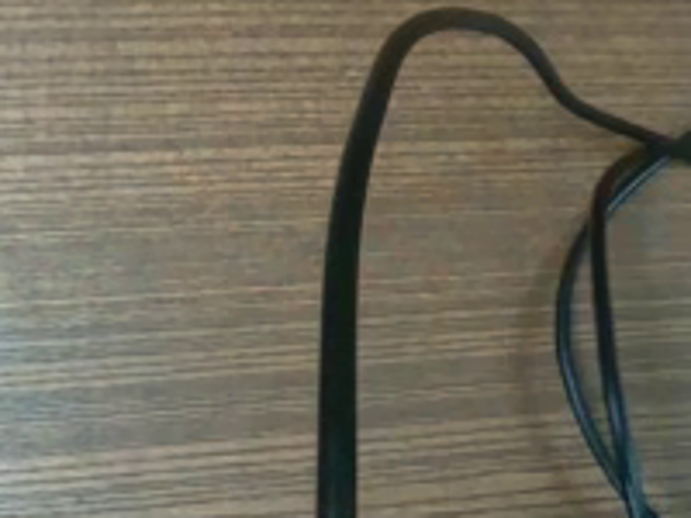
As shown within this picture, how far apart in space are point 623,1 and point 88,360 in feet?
0.52

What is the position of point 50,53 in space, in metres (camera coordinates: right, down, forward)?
(-0.069, -0.048, 0.260)

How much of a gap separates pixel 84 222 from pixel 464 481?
105 mm

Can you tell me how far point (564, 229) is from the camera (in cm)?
27.1

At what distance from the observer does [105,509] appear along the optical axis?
9.71 inches

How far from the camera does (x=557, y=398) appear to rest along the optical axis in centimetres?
26.5

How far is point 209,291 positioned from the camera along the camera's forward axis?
0.26 m

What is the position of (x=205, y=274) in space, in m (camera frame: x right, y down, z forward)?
(-0.032, 0.004, 0.257)

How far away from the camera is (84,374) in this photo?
0.821 ft

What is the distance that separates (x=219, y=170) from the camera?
0.857 feet

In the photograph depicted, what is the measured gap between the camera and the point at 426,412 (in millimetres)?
260

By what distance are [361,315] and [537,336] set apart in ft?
0.14

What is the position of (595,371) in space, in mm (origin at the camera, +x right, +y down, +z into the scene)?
(59, 27, 267)

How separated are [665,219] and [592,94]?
3.5 cm

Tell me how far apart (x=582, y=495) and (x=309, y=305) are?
0.255ft

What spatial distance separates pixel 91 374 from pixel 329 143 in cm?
7.7

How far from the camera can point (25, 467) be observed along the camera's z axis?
246 millimetres

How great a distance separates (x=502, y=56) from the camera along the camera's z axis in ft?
0.90
